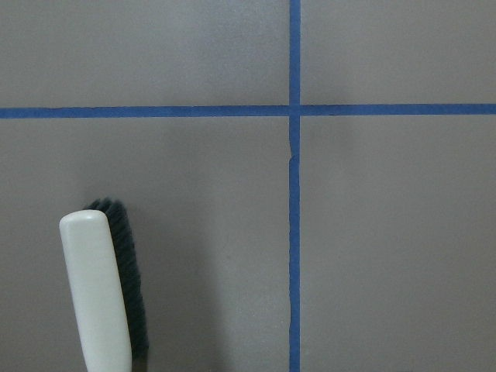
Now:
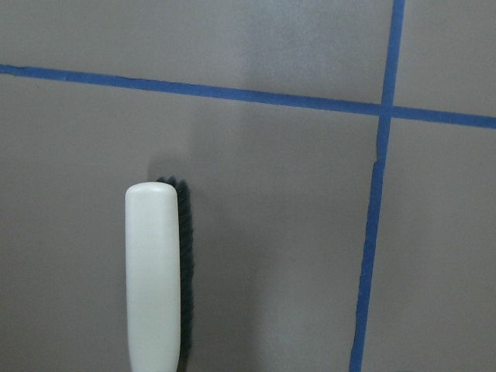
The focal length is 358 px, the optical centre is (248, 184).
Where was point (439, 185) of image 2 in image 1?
[349, 172]
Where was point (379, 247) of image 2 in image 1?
[303, 234]
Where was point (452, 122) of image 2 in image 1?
[355, 113]
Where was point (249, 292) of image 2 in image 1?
[194, 290]
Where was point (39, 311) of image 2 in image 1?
[4, 336]
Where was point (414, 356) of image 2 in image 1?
[344, 325]
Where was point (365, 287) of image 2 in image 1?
[295, 271]
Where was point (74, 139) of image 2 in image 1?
[8, 173]
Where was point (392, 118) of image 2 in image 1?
[301, 117]
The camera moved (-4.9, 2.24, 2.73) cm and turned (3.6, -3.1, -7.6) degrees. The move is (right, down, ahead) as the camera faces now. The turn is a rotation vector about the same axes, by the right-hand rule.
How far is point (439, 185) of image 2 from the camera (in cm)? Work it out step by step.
Match in image 1: (349, 172)
Lens distortion: small
With the camera's turn undone = (349, 172) rotated by (-3.6, 3.1, 7.6) degrees = (370, 209)
Shift in x = 370 - 439 = -69 px
Pixels from centre = 370 - 248 = 122 px
Depth = (focal length * move right - pixels from centre * move ahead) / shift = (358 * (-4.9) - 122 * 2.73) / (-69) = (-1754.2 - 333.06) / (-69) = -2087.26 / (-69) = 30.3 cm
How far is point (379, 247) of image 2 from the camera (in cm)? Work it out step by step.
Match in image 1: (303, 234)
Lens distortion: small
With the camera's turn undone = (303, 234) rotated by (-3.6, 3.1, 7.6) degrees = (315, 266)
Shift in x = 315 - 379 = -64 px
Pixels from centre = 315 - 248 = 67 px
Depth = (focal length * move right - pixels from centre * move ahead) / shift = (358 * (-4.9) - 67 * 2.73) / (-64) = (-1754.2 - 182.91) / (-64) = -1937.11 / (-64) = 30.3 cm
